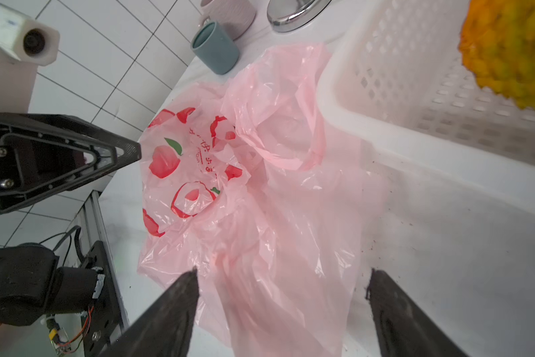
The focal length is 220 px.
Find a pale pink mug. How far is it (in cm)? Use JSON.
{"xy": [225, 5], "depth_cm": 47.2}
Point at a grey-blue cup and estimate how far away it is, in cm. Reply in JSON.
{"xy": [214, 46], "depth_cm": 43.8}
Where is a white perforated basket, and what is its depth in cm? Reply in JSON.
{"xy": [399, 93], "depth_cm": 21.0}
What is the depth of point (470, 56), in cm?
16.6
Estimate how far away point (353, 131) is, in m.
0.14
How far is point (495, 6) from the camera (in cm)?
14.2
